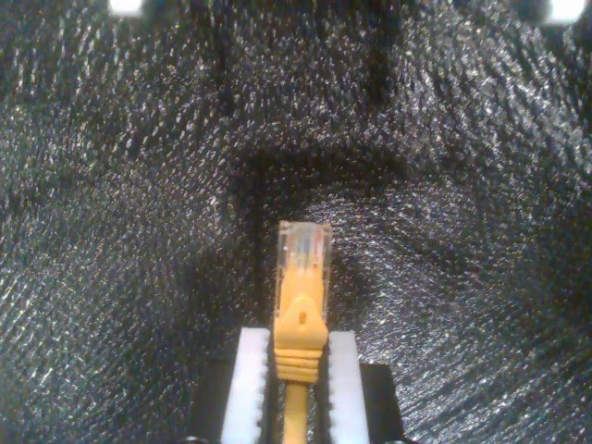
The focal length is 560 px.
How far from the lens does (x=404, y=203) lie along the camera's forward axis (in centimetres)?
40.9

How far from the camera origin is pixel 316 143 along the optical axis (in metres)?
0.41

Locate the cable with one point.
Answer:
(296, 338)

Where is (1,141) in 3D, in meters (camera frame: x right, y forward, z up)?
(-0.227, 0.428, 0.059)

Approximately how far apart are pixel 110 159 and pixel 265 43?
0.471 feet

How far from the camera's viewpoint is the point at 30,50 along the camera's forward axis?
0.43 m

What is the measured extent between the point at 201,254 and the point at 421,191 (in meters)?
0.17

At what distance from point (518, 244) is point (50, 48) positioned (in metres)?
0.38

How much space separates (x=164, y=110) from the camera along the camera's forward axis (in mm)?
420

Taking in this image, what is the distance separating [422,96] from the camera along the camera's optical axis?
0.41m

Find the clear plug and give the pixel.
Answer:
(304, 251)

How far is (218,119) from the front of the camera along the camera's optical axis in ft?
1.37

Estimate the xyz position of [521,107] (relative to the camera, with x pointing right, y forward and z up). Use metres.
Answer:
(0.157, 0.409, 0.081)

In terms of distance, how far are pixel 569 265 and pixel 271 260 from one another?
213 mm

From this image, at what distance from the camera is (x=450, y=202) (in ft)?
1.34

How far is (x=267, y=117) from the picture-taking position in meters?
0.41
